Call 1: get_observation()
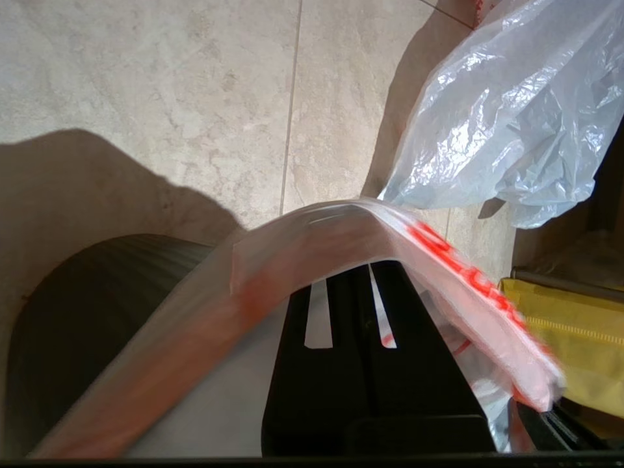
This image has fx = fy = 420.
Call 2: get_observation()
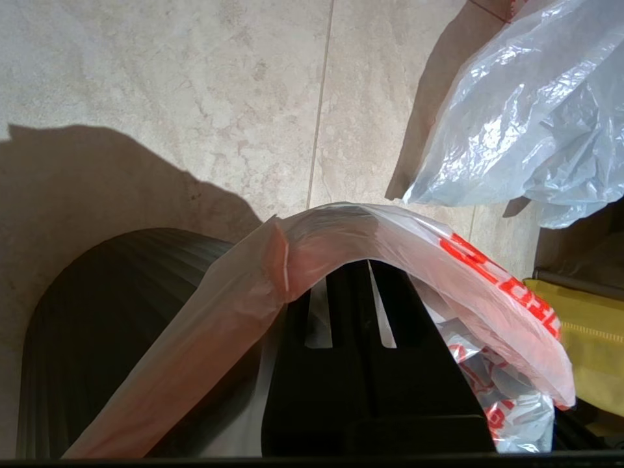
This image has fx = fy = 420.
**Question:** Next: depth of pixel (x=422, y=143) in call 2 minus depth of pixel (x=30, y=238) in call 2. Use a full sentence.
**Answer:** Depth-wise, pixel (x=422, y=143) in call 2 exceeds pixel (x=30, y=238) in call 2 by 233mm.

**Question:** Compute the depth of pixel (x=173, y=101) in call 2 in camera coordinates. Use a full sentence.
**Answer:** Pixel (x=173, y=101) in call 2 sits 341mm from the camera.

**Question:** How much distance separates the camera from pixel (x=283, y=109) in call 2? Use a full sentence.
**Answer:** The range from the camera to pixel (x=283, y=109) in call 2 is 404mm.

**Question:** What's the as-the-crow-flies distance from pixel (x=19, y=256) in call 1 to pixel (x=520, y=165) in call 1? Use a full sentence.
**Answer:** A string stretched from pixel (x=19, y=256) in call 1 to pixel (x=520, y=165) in call 1 would measure 573mm.

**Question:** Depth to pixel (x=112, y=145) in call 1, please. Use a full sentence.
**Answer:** The picture puts pixel (x=112, y=145) in call 1 at a depth of 338mm.

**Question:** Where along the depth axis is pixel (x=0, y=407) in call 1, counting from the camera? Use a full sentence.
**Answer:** The camera sees pixel (x=0, y=407) in call 1 at a depth of 315mm.

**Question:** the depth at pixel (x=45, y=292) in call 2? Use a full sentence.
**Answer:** The estimated depth of pixel (x=45, y=292) in call 2 from the camera is 304mm.

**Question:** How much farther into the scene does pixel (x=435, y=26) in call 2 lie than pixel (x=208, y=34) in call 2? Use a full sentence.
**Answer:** The distance from the camera to pixel (x=435, y=26) in call 2 exceeds that to pixel (x=208, y=34) in call 2 by 161mm.

